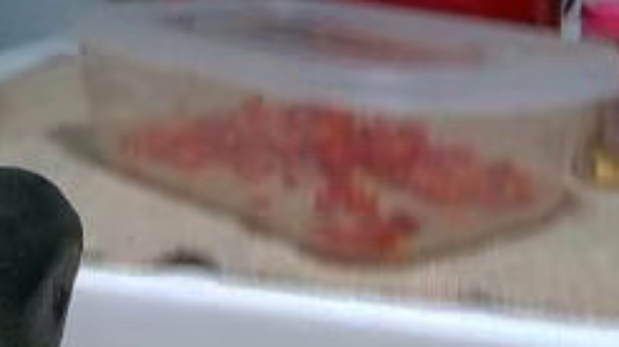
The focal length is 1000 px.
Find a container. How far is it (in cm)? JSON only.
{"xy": [363, 132], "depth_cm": 28.1}
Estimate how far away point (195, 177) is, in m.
0.32
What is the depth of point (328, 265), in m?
0.28
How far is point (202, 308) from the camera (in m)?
0.27
